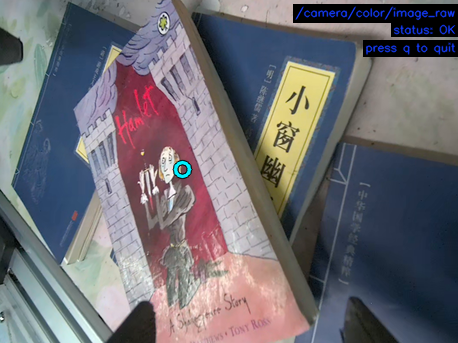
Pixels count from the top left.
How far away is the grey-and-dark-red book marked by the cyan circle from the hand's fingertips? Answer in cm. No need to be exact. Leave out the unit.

10

